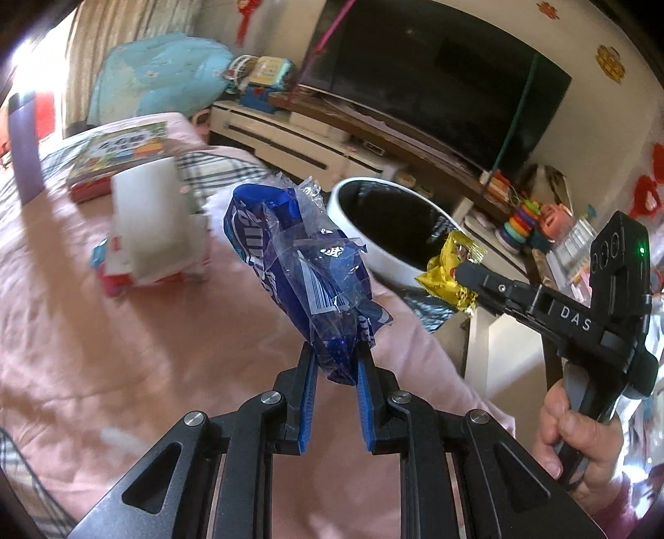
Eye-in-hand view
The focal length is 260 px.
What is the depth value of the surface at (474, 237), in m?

The surface at (474, 237) has a depth from the camera of 0.914 m.

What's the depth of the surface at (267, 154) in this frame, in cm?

From the lens, the surface at (267, 154) is about 111.1 cm away.

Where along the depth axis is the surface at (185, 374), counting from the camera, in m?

The range from the camera to the surface at (185, 374) is 0.144 m.

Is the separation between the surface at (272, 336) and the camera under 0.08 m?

no

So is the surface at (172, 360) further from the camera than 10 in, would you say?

no

